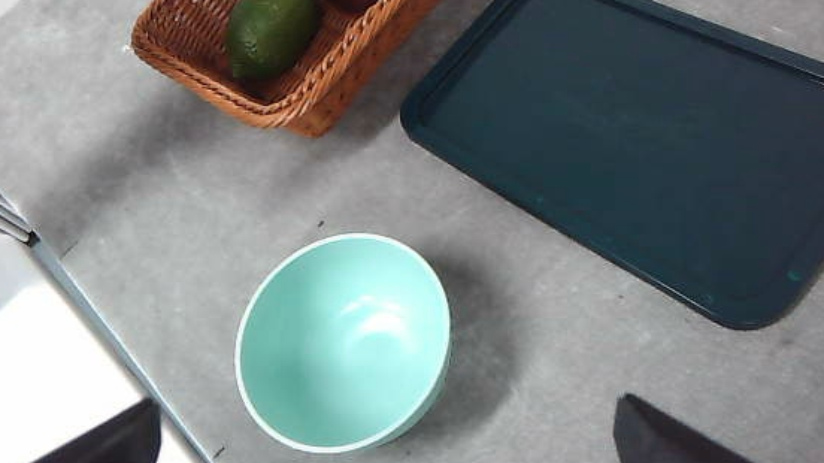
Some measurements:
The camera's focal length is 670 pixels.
1. If the robot turns its camera a little to the left, does the avocado move toward the middle of the view?
yes
2. Starting from the centre of the picture, which direction leads away from the avocado, right or left?
right
